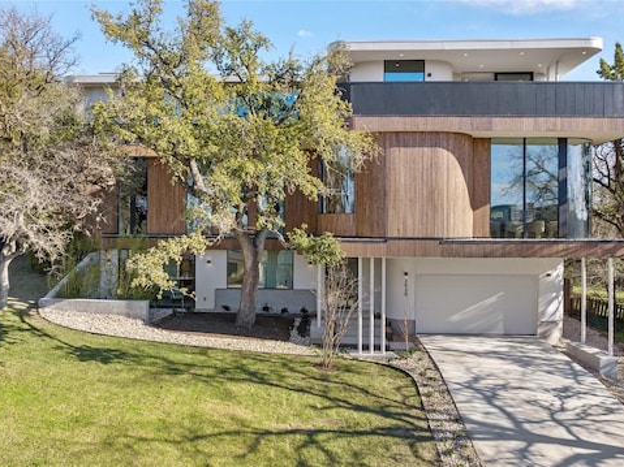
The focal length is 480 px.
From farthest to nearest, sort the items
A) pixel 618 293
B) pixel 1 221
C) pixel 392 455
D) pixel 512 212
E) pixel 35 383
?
pixel 618 293, pixel 512 212, pixel 1 221, pixel 35 383, pixel 392 455

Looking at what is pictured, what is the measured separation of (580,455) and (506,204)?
7.70m

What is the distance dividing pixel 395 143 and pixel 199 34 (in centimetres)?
578

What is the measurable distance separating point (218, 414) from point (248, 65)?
822 centimetres

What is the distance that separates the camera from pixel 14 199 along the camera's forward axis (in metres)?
11.8

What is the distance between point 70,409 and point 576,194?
13.5m

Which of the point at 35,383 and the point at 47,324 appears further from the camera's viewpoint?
the point at 47,324

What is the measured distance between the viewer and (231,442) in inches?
291

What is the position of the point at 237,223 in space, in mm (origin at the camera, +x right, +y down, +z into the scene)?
(-2052, -288, 13311)

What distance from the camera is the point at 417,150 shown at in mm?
13156

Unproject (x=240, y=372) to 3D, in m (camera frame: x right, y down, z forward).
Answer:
(-1.50, 2.91, 10.07)

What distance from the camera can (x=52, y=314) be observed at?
13495 mm

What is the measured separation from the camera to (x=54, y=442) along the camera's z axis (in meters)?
6.87

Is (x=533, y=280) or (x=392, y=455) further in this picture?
(x=533, y=280)

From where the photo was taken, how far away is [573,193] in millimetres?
13804

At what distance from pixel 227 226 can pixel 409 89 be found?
611 cm

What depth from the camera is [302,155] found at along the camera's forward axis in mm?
12381

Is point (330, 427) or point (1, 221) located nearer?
point (330, 427)

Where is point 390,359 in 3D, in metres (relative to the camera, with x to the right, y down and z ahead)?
(1.88, 3.05, 11.73)

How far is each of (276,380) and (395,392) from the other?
93.3 inches

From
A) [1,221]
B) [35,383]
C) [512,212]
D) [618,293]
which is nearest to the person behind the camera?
[35,383]

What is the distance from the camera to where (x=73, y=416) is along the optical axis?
765 cm

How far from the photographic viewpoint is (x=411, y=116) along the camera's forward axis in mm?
13041
